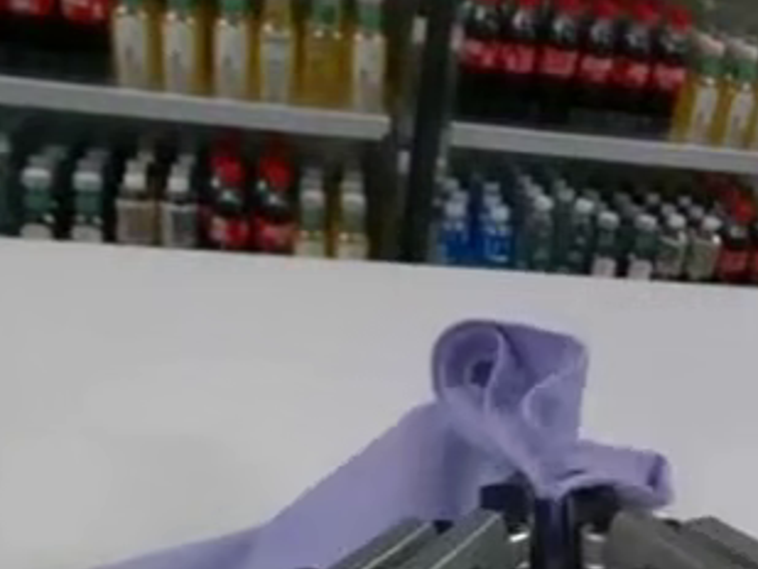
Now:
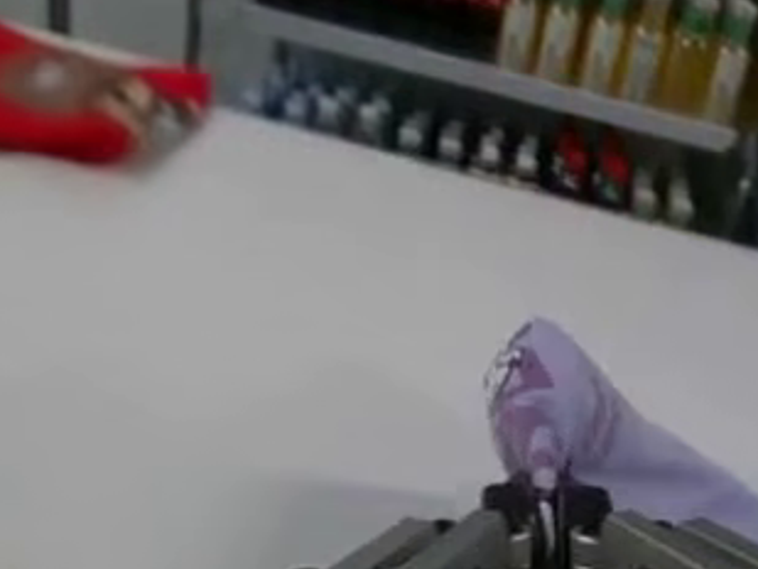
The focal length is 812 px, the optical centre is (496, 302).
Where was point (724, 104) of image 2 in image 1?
[371, 91]
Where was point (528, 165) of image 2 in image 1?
[181, 188]
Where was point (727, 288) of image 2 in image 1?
[272, 309]
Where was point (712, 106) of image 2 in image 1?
[358, 95]
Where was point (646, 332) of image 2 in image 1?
[146, 387]
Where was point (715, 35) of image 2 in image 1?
[345, 23]
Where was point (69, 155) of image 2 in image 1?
out of view
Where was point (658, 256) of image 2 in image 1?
[198, 287]
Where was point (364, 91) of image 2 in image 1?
out of view
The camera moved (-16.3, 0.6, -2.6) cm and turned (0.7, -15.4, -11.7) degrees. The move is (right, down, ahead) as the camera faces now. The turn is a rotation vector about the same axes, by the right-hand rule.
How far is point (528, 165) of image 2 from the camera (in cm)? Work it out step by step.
Match in image 1: (181, 188)
Lens distortion: small
With the camera's turn undone = (181, 188) rotated by (-0.7, 15.4, 11.7) degrees = (439, 168)
Parallax in x = 439 - 528 = -89 px
Pixels from centre = 439 - 496 = -57 px
Depth = (focal length · move right - pixels from centre · move ahead) / parallax = (812 · (-16.3) - (-57) · (-2.6)) / (-89) = (-13235.6 - 148.2) / (-89) = -13383.8 / (-89) = 150.4 cm
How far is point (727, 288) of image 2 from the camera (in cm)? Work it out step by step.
Match in image 1: (272, 309)
Lens distortion: small
With the camera's turn undone = (272, 309) rotated by (-0.7, 15.4, 11.7) degrees = (496, 296)
Parallax in x = 496 - 727 = -231 px
Pixels from centre = 496 - 496 = 0 px
Depth = (focal length · move right - pixels from centre · move ahead) / parallax = (812 · (-16.3) - 0 · (-2.6)) / (-231) = (-13235.6 - 0) / (-231) = -13235.6 / (-231) = 57.3 cm
